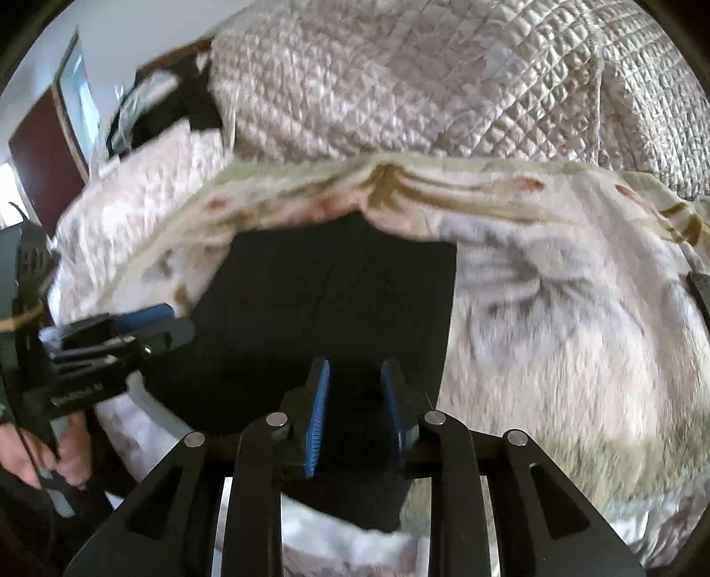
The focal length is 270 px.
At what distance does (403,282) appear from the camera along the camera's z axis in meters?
0.184

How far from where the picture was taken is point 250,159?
56.3 centimetres

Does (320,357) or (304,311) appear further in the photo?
(304,311)

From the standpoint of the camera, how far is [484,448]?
6.6cm

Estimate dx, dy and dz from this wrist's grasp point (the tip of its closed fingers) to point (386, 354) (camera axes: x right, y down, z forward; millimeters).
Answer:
(18, -5, 22)

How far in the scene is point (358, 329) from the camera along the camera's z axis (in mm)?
164

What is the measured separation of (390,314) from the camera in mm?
169

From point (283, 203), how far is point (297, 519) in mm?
379

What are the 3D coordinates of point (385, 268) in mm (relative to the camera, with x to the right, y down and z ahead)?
(24, -21, 195)

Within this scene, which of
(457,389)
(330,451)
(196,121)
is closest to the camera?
(330,451)

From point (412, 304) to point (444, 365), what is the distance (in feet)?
0.146

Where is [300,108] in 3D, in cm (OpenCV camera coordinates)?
(-10.8, -38.8, 45.4)

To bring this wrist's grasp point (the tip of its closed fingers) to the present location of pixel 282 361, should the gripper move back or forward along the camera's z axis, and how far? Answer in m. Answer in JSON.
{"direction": "forward", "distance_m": 0.028}

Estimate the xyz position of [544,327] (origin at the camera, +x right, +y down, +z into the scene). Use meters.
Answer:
(0.128, 0.020, 0.150)

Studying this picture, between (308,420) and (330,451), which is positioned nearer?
(308,420)

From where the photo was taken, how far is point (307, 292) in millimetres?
189

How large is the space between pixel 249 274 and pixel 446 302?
15.3 centimetres

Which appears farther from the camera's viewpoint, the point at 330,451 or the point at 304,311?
the point at 304,311

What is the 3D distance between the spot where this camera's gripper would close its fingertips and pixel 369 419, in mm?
26

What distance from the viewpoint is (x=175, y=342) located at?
14.8 cm

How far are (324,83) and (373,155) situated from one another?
0.672ft

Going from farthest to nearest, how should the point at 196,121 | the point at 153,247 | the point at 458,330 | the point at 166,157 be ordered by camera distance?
the point at 196,121
the point at 166,157
the point at 153,247
the point at 458,330

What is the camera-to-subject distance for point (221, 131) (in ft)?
1.723

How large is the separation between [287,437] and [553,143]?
1.871 ft

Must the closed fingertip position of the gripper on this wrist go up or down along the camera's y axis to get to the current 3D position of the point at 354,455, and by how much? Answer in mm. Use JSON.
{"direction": "down", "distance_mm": 40}

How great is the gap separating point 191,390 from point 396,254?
0.588 ft

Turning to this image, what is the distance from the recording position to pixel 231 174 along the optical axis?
514mm
